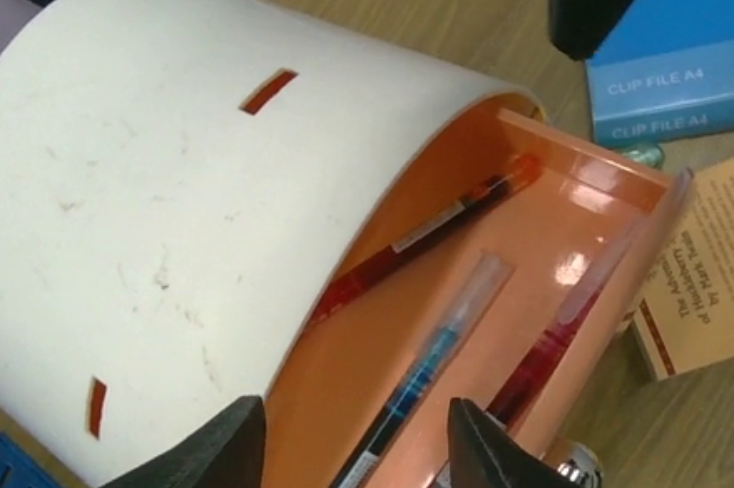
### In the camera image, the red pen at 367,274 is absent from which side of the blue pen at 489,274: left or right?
right

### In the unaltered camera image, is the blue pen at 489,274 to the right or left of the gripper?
right

